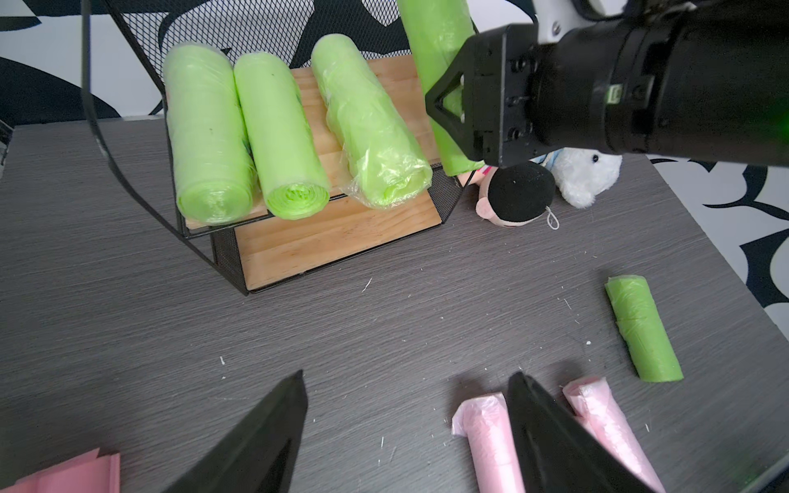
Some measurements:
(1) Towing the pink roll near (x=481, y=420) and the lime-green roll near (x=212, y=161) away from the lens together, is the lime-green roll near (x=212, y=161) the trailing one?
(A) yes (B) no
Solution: A
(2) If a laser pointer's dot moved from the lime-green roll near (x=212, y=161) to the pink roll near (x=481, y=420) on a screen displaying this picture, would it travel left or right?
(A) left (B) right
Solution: B
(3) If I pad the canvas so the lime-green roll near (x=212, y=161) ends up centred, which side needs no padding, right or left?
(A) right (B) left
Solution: A
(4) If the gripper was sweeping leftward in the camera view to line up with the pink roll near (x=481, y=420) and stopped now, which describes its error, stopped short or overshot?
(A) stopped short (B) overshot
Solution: B
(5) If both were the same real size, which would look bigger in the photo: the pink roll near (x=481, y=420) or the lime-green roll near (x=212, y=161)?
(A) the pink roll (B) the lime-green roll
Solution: B
